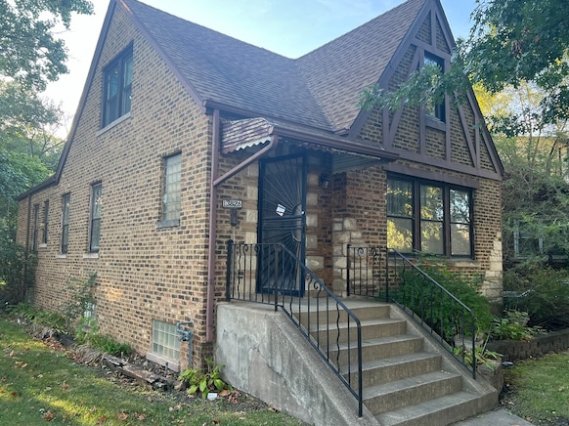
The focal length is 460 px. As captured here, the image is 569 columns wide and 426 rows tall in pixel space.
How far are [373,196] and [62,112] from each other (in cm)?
2922

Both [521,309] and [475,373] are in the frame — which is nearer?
[475,373]

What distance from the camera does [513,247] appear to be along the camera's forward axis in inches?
705

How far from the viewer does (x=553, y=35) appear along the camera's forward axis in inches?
213

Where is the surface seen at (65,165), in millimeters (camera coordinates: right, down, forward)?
(-6014, -1301, 12501)

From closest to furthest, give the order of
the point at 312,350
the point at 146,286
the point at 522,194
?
the point at 312,350 → the point at 146,286 → the point at 522,194

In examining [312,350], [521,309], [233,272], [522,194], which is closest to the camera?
[312,350]

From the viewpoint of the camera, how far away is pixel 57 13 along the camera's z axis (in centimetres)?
1525

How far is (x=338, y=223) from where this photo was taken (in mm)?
8011

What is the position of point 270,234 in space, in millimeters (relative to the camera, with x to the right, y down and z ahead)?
(-227, 351, 7343)

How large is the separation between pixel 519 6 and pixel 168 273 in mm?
6047

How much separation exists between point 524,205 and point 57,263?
16.1 meters

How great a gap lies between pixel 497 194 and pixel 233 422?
8.92m

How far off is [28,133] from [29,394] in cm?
3187

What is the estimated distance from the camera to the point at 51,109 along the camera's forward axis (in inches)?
1155

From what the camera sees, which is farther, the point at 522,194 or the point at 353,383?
the point at 522,194

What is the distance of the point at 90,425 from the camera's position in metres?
4.83

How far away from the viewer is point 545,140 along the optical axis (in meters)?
18.3

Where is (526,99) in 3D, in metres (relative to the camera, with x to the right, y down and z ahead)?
(10.33, -4.87, 19.55)

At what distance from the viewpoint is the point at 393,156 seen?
6761 millimetres

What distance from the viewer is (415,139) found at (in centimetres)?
930

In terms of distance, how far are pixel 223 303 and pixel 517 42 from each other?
513 centimetres

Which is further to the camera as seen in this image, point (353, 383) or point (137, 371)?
point (137, 371)
